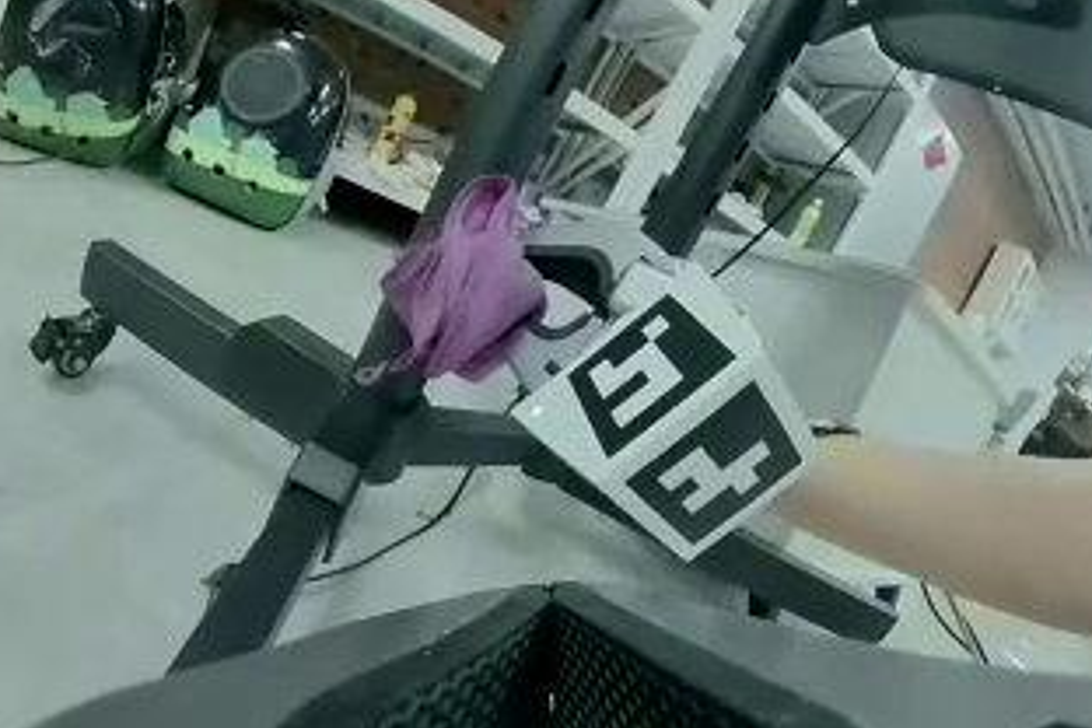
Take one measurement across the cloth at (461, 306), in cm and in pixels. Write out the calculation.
True size ≈ 7.3 cm
Edge pixels: (406, 251), (503, 347)
Size in pixels = √((503 − 406)² + (347 − 251)²) = 136 px
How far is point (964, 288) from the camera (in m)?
3.437
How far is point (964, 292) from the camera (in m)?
3.455
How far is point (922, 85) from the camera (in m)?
1.749
